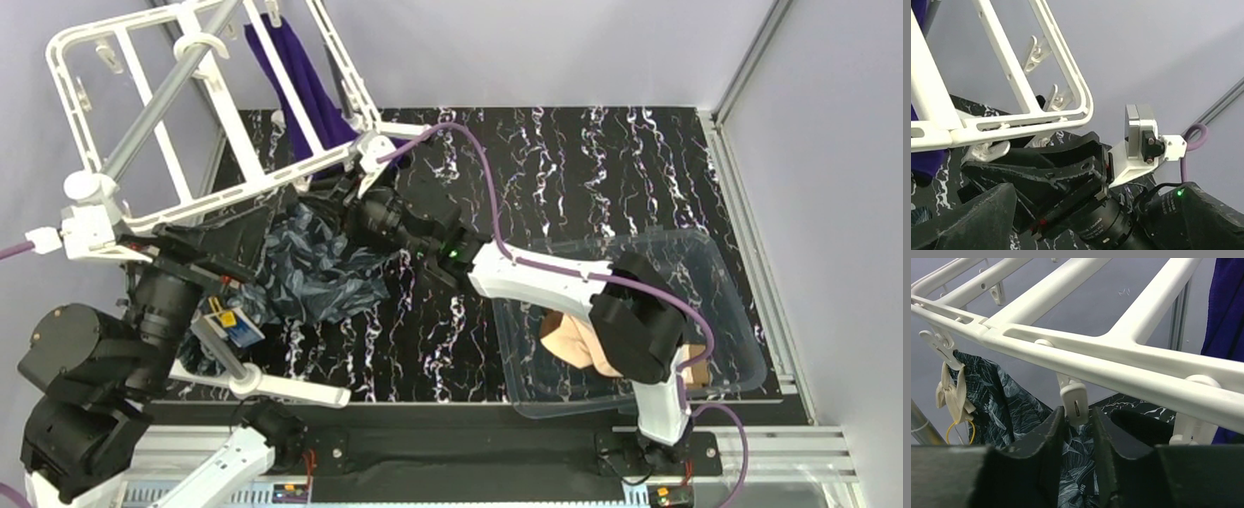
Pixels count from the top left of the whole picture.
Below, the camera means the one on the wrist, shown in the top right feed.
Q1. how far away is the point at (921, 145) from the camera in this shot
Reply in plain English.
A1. The distance between the camera and the point at (921, 145) comes out to 227 mm.

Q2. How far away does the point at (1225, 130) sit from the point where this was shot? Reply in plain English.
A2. The point at (1225, 130) is at a depth of 1058 mm.

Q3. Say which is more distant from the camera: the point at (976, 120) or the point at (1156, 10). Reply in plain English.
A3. Ranking the point at (976, 120) and the point at (1156, 10) by depth, the farther comes out as the point at (1156, 10).

